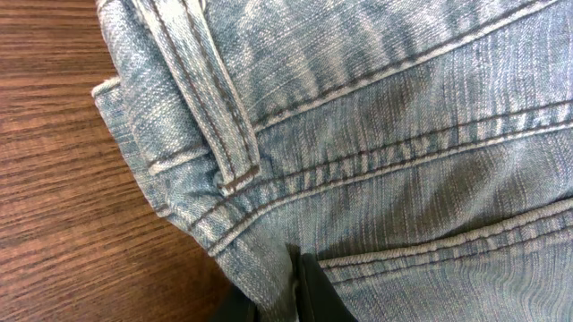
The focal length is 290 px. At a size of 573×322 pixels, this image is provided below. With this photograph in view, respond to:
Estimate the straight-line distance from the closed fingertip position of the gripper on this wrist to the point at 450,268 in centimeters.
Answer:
5.7

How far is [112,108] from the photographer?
0.082m

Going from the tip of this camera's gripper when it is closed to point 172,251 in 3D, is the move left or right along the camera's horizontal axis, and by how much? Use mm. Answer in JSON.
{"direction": "left", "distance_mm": 37}

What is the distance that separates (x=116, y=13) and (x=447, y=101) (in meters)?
0.087

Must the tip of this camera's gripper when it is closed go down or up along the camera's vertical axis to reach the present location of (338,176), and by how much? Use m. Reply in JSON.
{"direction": "up", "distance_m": 0.030}

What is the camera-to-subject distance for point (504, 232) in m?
0.094

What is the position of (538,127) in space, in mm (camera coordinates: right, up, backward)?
(78, 10, -88)

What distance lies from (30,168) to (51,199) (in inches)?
0.41

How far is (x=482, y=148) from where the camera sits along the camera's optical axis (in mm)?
88

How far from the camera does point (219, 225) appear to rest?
2.95 inches

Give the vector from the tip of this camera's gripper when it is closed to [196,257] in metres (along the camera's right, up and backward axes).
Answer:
(-0.030, 0.001, -0.006)

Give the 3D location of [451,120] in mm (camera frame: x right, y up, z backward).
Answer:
(50, 12, -86)

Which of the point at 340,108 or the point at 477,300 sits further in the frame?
the point at 477,300

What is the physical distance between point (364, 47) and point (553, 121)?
6.4cm

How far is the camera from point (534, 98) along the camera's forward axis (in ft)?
0.282

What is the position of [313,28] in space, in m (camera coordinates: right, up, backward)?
(0.008, 0.033, -0.072)

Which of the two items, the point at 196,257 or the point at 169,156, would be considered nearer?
the point at 169,156

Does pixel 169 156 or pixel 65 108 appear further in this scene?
pixel 65 108

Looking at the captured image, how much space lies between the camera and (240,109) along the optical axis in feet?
0.235

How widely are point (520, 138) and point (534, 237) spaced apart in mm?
34

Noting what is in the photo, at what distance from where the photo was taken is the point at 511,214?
0.095m

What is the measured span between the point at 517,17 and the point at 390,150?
1.92 inches

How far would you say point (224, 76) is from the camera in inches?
2.70

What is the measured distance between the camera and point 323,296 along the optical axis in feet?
0.210

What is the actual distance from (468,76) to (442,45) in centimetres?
1.3
